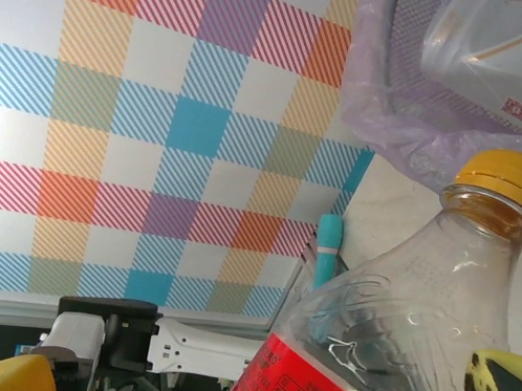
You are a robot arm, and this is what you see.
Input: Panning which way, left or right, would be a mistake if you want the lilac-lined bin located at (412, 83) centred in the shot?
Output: left
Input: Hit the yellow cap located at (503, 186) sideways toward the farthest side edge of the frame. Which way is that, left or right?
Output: left
